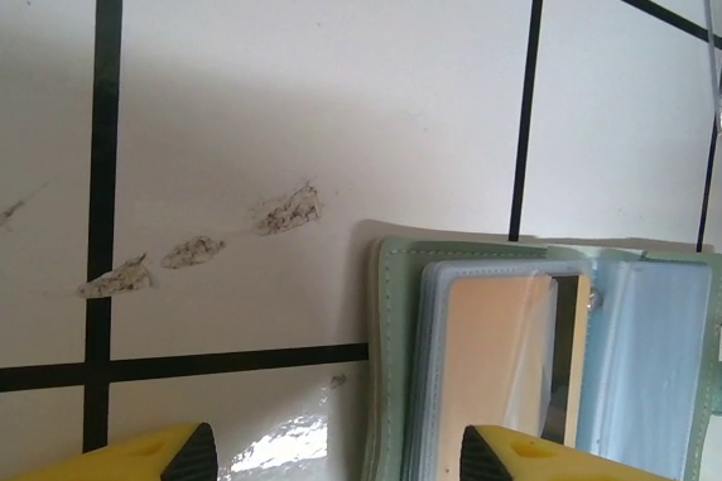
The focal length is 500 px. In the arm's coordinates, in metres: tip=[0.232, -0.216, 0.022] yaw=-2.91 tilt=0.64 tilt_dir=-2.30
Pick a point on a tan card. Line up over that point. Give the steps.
Tan card: pixel (499, 351)
Going straight down, the gripper lands at: (302, 420)
Error right in the image ~ 0.047 m
Error up in the image ~ 0.011 m
Image right, in the arm's axes = (cos(yaw), sin(yaw)) = (cos(-2.91), sin(-2.91)) = (-0.973, -0.230)
Image up, in the arm's axes = (-sin(yaw), cos(yaw)) = (0.230, -0.973)
Move = error right * image right + error up * image up = 0.047 * (-0.973, -0.230) + 0.011 * (0.230, -0.973) = (-0.043, -0.022) m
Target = tip + move = (0.232, -0.216) + (-0.043, -0.022) = (0.189, -0.238) m
Distance to move = sqrt((-0.043)**2 + (-0.022)**2) = 0.048 m
Lined up to begin with (within 0.02 m)? 0.048 >= 0.02, so no
